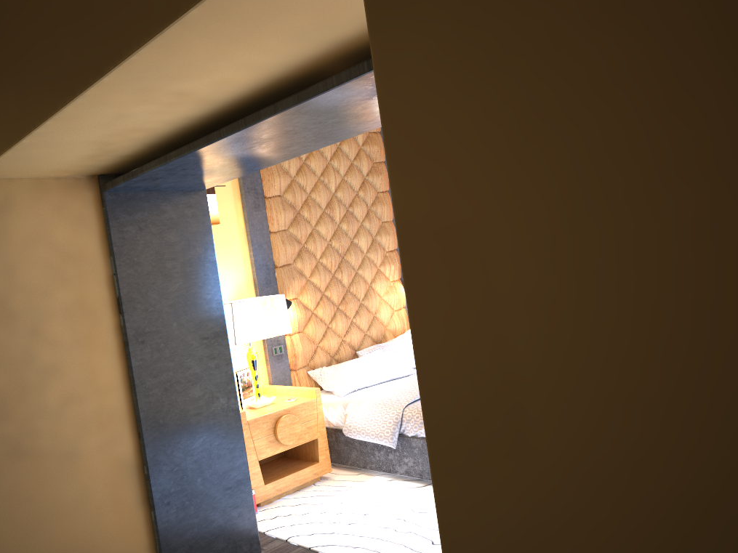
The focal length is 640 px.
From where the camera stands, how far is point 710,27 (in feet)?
2.42

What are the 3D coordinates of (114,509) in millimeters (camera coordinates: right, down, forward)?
(-1262, 1157, 3175)

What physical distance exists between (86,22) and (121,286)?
5.40ft

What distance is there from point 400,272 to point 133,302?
349 cm

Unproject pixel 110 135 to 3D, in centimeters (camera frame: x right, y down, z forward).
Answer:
(-100, -55, 251)

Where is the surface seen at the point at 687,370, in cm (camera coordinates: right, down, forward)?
(40, 12, 80)

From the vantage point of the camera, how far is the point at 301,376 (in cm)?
544

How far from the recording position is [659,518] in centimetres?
84

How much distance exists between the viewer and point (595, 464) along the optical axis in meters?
0.90

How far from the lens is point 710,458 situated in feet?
2.59

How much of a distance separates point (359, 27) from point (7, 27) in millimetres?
1427

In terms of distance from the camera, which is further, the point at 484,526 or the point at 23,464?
the point at 23,464

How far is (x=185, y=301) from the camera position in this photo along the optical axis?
3499 millimetres

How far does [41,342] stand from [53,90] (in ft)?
4.52

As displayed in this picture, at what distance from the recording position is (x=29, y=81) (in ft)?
7.42

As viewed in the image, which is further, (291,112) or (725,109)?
(291,112)

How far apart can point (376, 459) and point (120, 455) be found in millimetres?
1998

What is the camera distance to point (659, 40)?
0.78 meters

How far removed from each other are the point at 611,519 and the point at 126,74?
168cm

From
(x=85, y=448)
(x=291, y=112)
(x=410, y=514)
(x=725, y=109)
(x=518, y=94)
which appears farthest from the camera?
(x=410, y=514)

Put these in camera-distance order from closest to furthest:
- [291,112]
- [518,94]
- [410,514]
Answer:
[518,94]
[291,112]
[410,514]

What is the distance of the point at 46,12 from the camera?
2083 mm
